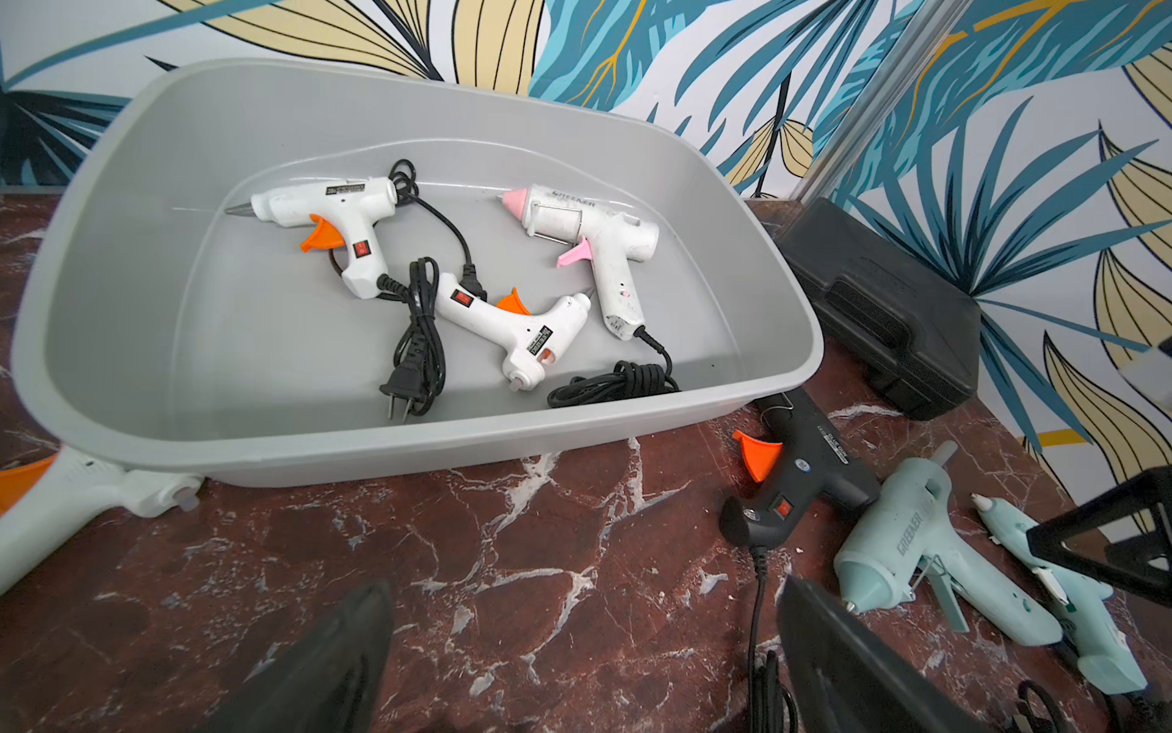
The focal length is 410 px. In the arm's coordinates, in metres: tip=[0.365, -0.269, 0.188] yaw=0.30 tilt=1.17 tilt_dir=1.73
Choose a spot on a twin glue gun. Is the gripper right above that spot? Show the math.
Twin glue gun: pixel (526, 331)
Where the gripper would land: (489, 667)
Error right in the picture ≈ -0.004 m
Error up in the picture ≈ 0.200 m
Picture right, in the arm's axes = (cos(yaw), sin(yaw)) = (cos(0.30), sin(0.30)) = (0.955, 0.296)
Picture up, in the arm's axes = (-sin(yaw), cos(yaw)) = (-0.296, 0.955)
Move = error right × picture right + error up × picture up = -0.004 × (0.955, 0.296) + 0.200 × (-0.296, 0.955) = (-0.063, 0.190) m
Target = tip + move = (0.365, -0.269) + (-0.063, 0.190) = (0.302, -0.079) m
Distance to move = √((-0.063)² + 0.190²) = 0.200 m
Lined up (within 0.02 m)? 0.200 ≥ 0.02, so no
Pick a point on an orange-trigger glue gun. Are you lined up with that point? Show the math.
Orange-trigger glue gun: pixel (318, 209)
Where the gripper would land: (489, 667)
Error right in the picture ≈ -0.174 m
Error up in the picture ≈ 0.266 m
Picture right, in the arm's axes = (cos(yaw), sin(yaw)) = (cos(0.30), sin(0.30)) = (0.955, 0.296)
Picture up, in the arm's axes = (-sin(yaw), cos(yaw)) = (-0.296, 0.955)
Move = error right × picture right + error up × picture up = -0.174 × (0.955, 0.296) + 0.266 × (-0.296, 0.955) = (-0.245, 0.203) m
Target = tip + move = (0.365, -0.269) + (-0.245, 0.203) = (0.120, -0.066) m
Distance to move = √((-0.245)² + 0.203²) = 0.318 m
Lined up (within 0.02 m)? 0.318 ≥ 0.02, so no
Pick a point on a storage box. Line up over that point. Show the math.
Storage box: pixel (379, 444)
Where the gripper would land: (489, 667)
Error right in the picture ≈ -0.069 m
Error up in the picture ≈ 0.067 m
Picture right, in the arm's axes = (cos(yaw), sin(yaw)) = (cos(0.30), sin(0.30)) = (0.955, 0.296)
Picture up, in the arm's axes = (-sin(yaw), cos(yaw)) = (-0.296, 0.955)
Move = error right × picture right + error up × picture up = -0.069 × (0.955, 0.296) + 0.067 × (-0.296, 0.955) = (-0.086, 0.044) m
Target = tip + move = (0.365, -0.269) + (-0.086, 0.044) = (0.279, -0.225) m
Distance to move = √((-0.086)² + 0.044²) = 0.097 m
Already lined up (within 0.02 m)? 0.097 ≥ 0.02, so no
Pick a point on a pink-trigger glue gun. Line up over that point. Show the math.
Pink-trigger glue gun: pixel (608, 255)
Where the gripper would land: (489, 667)
Error right in the picture ≈ 0.066 m
Error up in the picture ≈ 0.305 m
Picture right, in the arm's axes = (cos(yaw), sin(yaw)) = (cos(0.30), sin(0.30)) = (0.955, 0.296)
Picture up, in the arm's axes = (-sin(yaw), cos(yaw)) = (-0.296, 0.955)
Move = error right × picture right + error up × picture up = 0.066 × (0.955, 0.296) + 0.305 × (-0.296, 0.955) = (-0.027, 0.311) m
Target = tip + move = (0.365, -0.269) + (-0.027, 0.311) = (0.338, 0.042) m
Distance to move = √((-0.027)² + 0.311²) = 0.312 m
Already lined up (within 0.02 m)? 0.312 ≥ 0.02, so no
